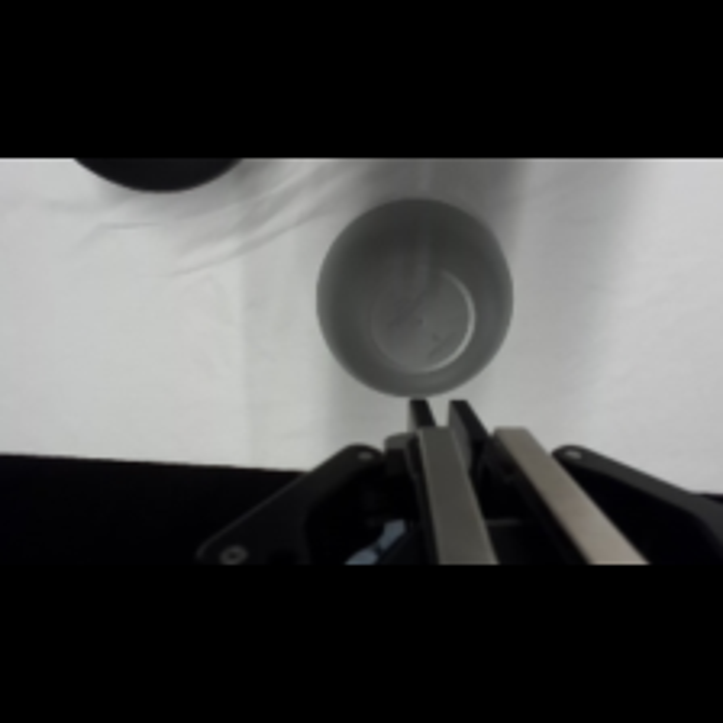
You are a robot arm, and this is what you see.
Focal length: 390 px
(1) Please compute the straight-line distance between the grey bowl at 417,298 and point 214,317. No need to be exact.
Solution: about 191 millimeters
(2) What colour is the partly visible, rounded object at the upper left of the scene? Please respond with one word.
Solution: Black
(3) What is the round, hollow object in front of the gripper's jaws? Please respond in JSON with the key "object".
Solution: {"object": "bowl"}
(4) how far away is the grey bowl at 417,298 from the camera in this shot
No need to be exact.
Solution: about 309 millimeters
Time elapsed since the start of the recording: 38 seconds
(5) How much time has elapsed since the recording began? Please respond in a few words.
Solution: 38 seconds
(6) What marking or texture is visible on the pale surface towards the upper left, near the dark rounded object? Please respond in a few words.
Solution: Creases or wrinkles
